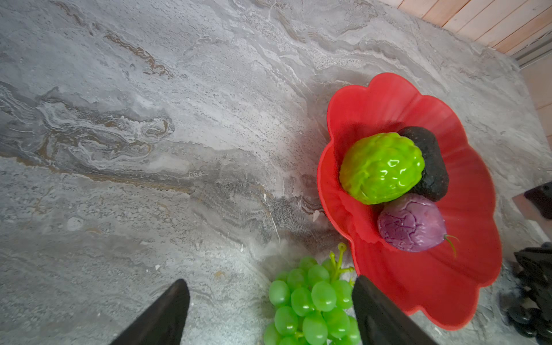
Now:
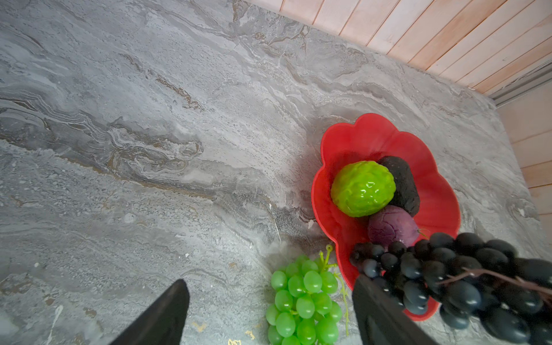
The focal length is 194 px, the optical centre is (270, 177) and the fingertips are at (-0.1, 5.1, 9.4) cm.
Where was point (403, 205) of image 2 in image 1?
[429, 187]
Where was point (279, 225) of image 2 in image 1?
[277, 220]
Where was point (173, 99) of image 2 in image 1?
[130, 63]
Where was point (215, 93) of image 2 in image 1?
[188, 53]
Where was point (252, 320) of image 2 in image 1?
[247, 341]
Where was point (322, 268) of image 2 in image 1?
[334, 274]
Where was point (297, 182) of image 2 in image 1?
[298, 165]
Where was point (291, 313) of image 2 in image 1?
[297, 336]
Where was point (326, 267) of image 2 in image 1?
[339, 273]
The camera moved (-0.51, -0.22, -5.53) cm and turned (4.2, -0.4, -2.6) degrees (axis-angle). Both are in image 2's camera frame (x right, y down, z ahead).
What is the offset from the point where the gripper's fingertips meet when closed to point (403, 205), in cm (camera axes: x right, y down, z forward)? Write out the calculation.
Match in image 1: (429, 187)
Lens distortion: small
Corrected for the turn = (429, 187) rotated by (-4.2, 0.4, 2.6) degrees = (432, 209)
Disparity in x = 432 - 403 = 29 px
Pixels from centre = 432 - 270 = 162 px
Depth = (focal length * move right - pixels from centre * move ahead) / disparity = (194 * (-0.51) - 162 * (-5.53)) / 29 = (-98.94 - (-895.86)) / 29 = 796.92 / 29 = 27.5 cm
Right of the camera: about 18.9 cm
Down from the camera: about 3.7 cm
From the fingertips = (right, down, depth) - fingertips = (18.9, 3.7, 27.5) - (-0.1, 5.1, 9.4) = (19.0, -1.4, 18.1) cm
Is that point where the fingertips would close? no
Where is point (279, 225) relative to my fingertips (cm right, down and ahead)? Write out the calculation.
Match in image 1: (277, 220)
Lens distortion: small
Corrected for the turn = (277, 220) rotated by (-4.2, 0.4, 2.6) degrees = (276, 236)
Disparity in y = 236 - 225 = 11 px
Pixels from centre = 236 - 177 = 59 px
Depth = (focal length * move down - pixels from centre * move ahead) / disparity = (194 * (-0.22) - 59 * (-5.53)) / 11 = (-42.68 - (-326.27)) / 11 = 283.59 / 11 = 25.8 cm
Right of the camera: about 1.2 cm
Down from the camera: about 5.9 cm
From the fingertips = (right, down, depth) - fingertips = (1.2, 5.9, 25.8) - (-0.1, 5.1, 9.4) = (1.3, 0.8, 16.4) cm
Is that point where the fingertips would close? no
